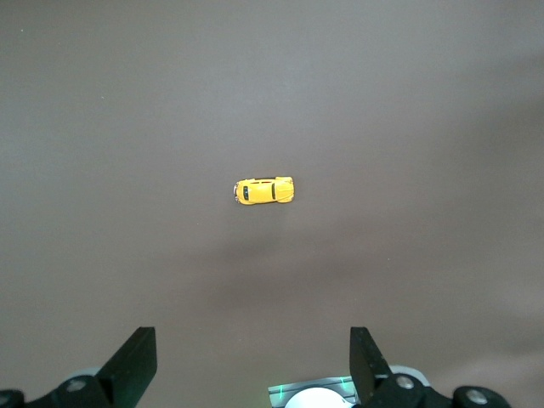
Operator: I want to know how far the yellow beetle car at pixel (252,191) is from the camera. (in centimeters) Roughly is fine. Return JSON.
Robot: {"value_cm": 59}
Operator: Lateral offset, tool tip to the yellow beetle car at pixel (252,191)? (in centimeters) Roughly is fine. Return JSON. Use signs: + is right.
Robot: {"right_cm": -3}
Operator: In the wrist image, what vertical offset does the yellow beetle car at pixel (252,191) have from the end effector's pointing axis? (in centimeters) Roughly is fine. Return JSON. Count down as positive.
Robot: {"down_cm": -5}
